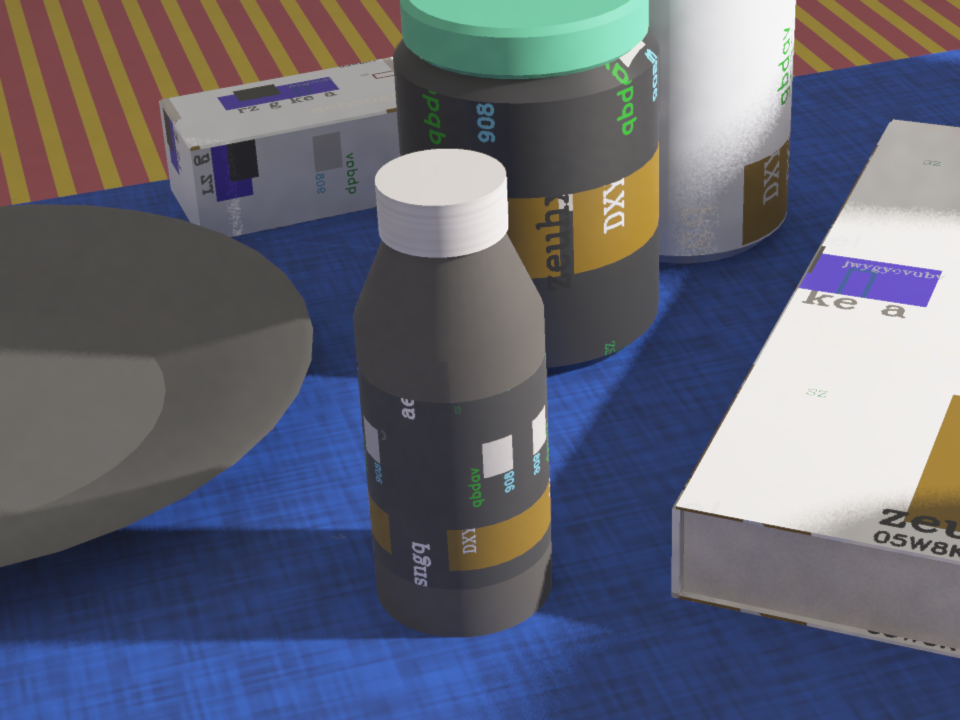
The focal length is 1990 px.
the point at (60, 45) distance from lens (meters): 2.818
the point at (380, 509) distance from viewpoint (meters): 0.486
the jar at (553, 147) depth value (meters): 0.556
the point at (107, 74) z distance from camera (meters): 2.717
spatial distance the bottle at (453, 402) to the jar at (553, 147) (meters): 0.122
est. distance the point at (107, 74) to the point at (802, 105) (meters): 2.075
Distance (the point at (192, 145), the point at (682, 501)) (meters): 0.253
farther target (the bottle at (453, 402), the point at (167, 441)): point at (167, 441)
